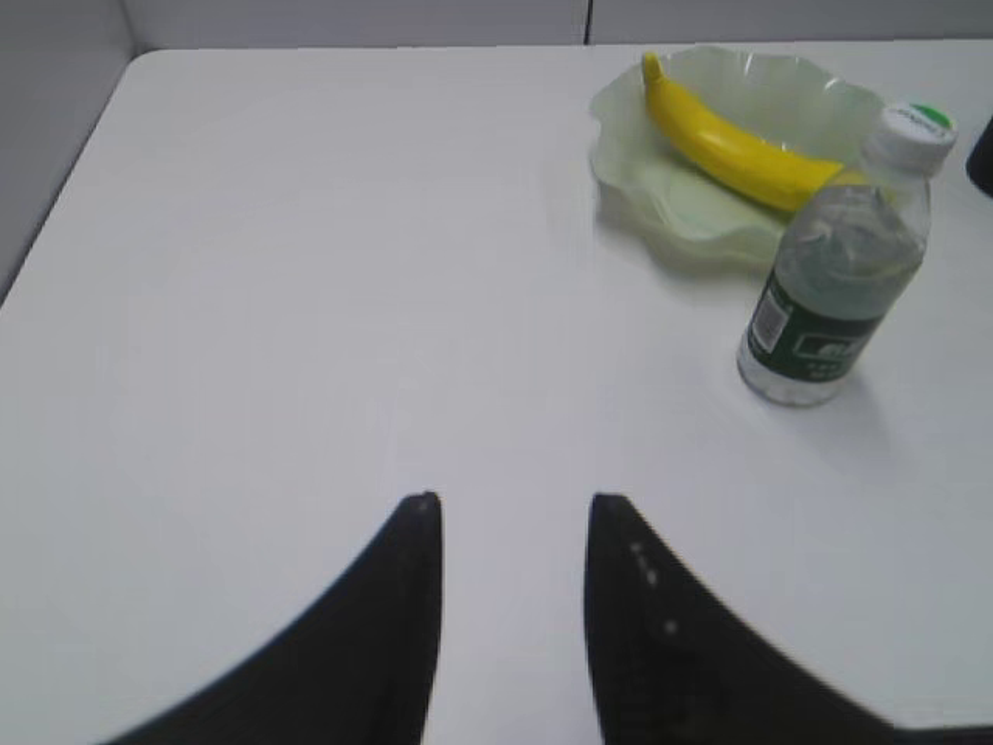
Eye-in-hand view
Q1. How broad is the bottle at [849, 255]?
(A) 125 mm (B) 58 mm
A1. B

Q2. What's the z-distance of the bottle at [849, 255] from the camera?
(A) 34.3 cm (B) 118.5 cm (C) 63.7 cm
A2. A

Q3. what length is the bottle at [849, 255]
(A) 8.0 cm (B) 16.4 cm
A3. B

